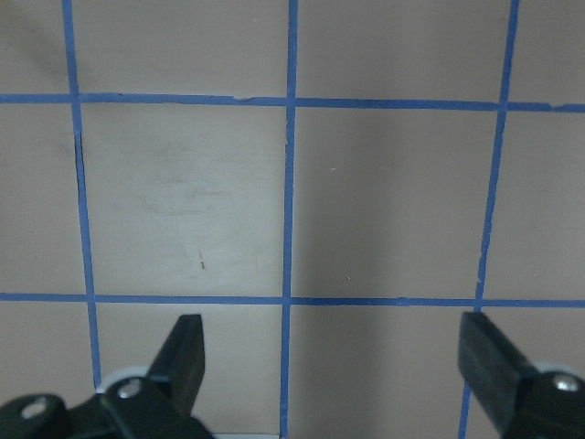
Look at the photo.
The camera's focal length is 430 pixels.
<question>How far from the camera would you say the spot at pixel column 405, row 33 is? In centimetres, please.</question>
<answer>Looks like 46.4 cm.</answer>
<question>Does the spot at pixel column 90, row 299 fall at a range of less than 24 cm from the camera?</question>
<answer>no</answer>
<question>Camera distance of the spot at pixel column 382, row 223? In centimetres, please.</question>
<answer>50.9 cm from the camera.</answer>
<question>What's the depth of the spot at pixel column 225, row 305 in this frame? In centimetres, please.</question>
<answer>It's about 52.7 cm away.</answer>
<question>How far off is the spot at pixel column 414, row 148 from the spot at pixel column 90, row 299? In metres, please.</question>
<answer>That's roughly 0.429 m.</answer>
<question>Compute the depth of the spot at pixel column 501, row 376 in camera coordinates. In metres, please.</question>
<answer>Its depth is about 0.113 m.</answer>
